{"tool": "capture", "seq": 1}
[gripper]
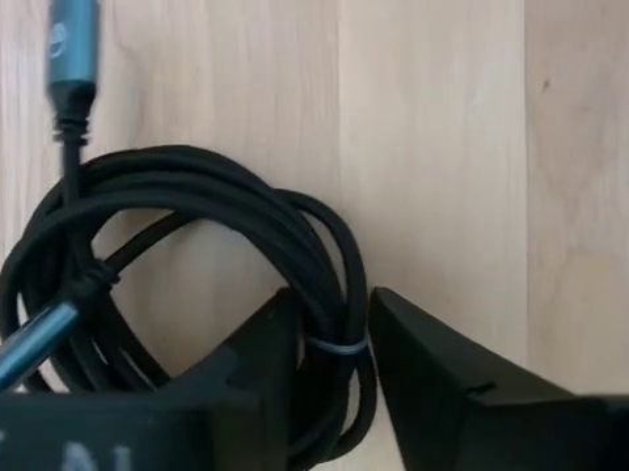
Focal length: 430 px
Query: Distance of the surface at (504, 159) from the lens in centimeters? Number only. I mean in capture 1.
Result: 10
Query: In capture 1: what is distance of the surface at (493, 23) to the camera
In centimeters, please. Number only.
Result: 10
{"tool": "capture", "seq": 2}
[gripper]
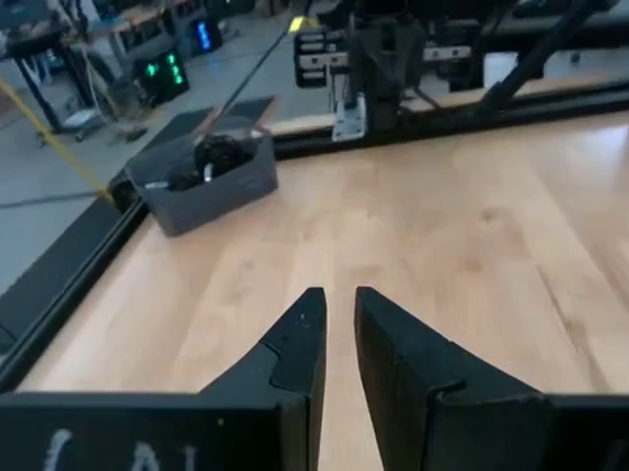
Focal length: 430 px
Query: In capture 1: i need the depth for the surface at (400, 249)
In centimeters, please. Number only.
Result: 10
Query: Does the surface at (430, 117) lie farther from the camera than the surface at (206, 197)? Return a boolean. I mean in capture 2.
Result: true
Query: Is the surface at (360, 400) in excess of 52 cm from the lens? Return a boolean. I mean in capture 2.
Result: false
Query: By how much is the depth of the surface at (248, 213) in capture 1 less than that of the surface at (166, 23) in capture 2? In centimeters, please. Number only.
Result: 501
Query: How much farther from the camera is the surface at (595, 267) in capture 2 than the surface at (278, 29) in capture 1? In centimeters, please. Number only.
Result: 27
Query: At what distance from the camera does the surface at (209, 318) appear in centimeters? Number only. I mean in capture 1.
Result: 10
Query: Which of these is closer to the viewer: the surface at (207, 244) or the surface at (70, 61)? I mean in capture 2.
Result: surface at (207, 244)
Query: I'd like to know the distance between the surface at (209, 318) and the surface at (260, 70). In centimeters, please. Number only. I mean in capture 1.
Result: 6
